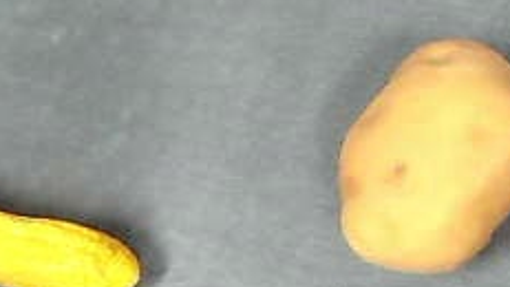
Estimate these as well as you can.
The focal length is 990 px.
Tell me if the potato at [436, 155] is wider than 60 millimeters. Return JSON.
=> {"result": true}
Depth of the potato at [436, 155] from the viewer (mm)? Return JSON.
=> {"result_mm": 352}
